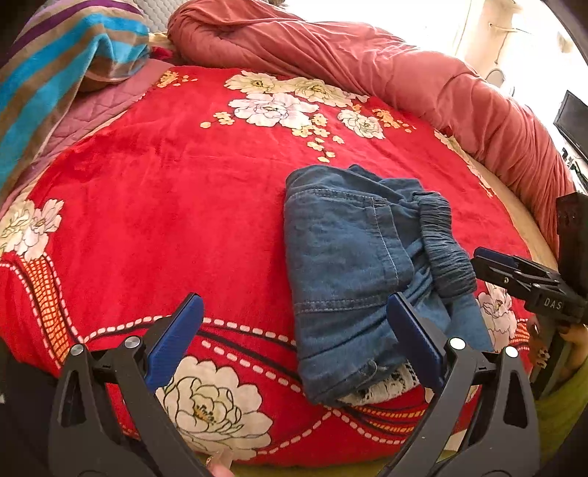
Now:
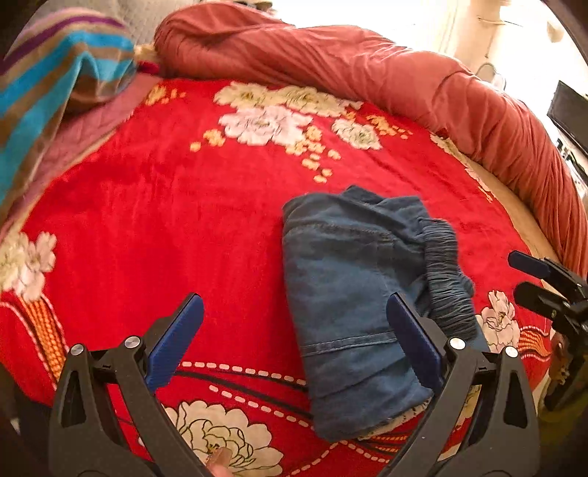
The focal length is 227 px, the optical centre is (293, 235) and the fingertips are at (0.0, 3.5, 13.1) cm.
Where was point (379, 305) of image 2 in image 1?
[376, 269]
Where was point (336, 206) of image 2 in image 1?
[335, 175]
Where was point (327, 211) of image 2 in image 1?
[327, 178]
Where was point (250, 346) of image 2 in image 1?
[247, 302]
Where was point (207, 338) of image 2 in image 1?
[205, 293]
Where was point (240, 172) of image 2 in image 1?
[247, 148]
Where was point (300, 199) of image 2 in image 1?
[303, 169]
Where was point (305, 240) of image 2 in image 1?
[305, 203]
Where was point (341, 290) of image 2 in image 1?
[339, 252]
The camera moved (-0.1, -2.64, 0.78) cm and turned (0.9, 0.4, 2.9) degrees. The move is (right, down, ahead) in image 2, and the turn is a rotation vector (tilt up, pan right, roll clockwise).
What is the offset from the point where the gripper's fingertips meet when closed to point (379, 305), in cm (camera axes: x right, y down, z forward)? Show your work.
Same point in image 1: (376, 269)
Lens distortion: too large to triangulate
Estimated depth ≈ 13.7 cm
Right of the camera ≈ 5.7 cm
Down from the camera ≈ 4.6 cm
Offset = (right, down, depth) − fingertips = (5.7, 4.6, 13.7) − (0.0, 3.5, 13.1) = (5.7, 1.1, 0.6) cm
Between the fingers? no
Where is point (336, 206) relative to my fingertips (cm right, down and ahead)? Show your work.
Same point in image 1: (335, 175)
Lens distortion: small
Corrected for the turn = (335, 175) rotated by (-0.9, -0.4, -2.9) degrees = (330, 177)
Parallax in y = 177 − 206 = -29 px
Pixels from centre = 177 − 235 = -58 px
Depth = (focal length × move down − pixels from centre × move ahead) ÷ parallax = (227 × (-2.64) − (-58) × 0.78) ÷ (-29) = (-599.28 − (-45.24)) ÷ (-29) = -554.04 ÷ (-29) = 19.1 cm
Right of the camera = (x − centre x) × depth ÷ focal length = (336 − 293) × 19.1 ÷ 227 = 3.6 cm
Down from the camera = (y − centre y) × depth ÷ focal length = (206 − 235) × 19.1 ÷ 227 = -2.4 cm
Offset = (right, down, depth) − fingertips = (3.6, -2.4, 19.1) − (0.0, 3.5, 13.1) = (3.6, -5.9, 6.0) cm
Between the fingers? no
